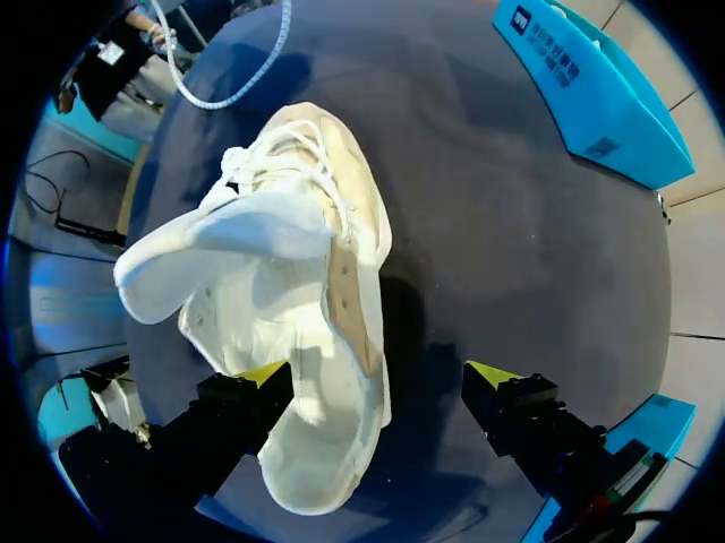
In camera coordinates, point x=382, y=284 has a depth of 20 cm.
Point x=402, y=477 has a depth from the camera of 18 cm.
From the look of it, point x=559, y=379 is 19 cm from the camera.
Point x=523, y=234 and point x=526, y=157 are 9 cm apart.
Point x=526, y=157 lies at roughly 20 cm from the camera.
The distance between the lens and point x=423, y=178 is 20 cm.
